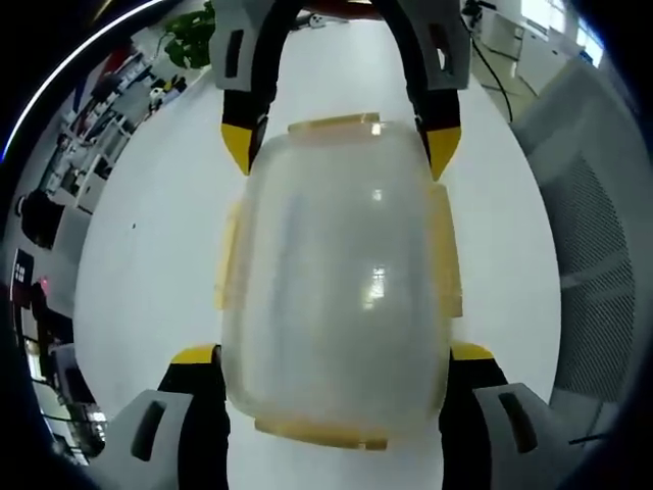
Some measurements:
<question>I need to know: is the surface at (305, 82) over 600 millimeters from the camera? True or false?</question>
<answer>False.</answer>
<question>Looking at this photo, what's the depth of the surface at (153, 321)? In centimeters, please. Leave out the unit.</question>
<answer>19.4</answer>
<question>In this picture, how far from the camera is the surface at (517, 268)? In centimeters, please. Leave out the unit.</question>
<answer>13.2</answer>
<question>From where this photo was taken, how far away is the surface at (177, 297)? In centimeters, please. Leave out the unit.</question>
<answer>19.5</answer>
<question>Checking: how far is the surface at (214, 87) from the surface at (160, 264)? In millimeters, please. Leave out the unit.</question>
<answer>482</answer>
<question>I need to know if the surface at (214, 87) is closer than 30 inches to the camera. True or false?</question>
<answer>True.</answer>
